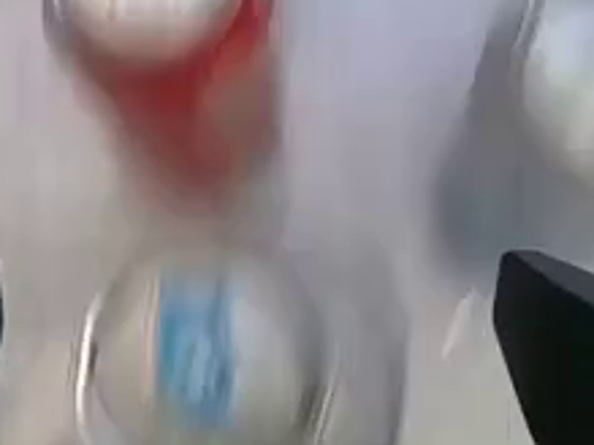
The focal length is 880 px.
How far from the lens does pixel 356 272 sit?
0.325m

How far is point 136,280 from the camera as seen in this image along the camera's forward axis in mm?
324

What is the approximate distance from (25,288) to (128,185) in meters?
0.055

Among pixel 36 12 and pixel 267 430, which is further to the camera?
pixel 36 12

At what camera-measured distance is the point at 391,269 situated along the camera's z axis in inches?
12.80

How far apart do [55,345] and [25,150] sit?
0.257 ft

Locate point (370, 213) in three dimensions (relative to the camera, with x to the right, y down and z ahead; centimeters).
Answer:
(2.6, -0.4, 33.1)

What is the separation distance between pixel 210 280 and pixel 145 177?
0.047 metres

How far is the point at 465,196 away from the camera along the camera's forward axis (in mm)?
332

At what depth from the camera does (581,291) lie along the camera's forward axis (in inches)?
3.82

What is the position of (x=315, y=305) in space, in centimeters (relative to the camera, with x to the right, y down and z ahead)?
(0.6, 2.9, 32.1)

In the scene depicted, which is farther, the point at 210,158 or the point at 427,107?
the point at 427,107

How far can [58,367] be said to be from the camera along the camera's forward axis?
1.035 ft

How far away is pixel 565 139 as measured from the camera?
21.6 centimetres

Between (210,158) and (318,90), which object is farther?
(318,90)

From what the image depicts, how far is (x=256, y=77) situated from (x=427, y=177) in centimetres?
10.2

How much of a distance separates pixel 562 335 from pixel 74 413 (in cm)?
24.5

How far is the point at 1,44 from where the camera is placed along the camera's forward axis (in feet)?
1.152

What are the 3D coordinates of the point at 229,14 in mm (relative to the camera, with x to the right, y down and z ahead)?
(-18, -53, 223)

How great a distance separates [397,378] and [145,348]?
0.088 meters

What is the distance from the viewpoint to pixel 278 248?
32.7 cm
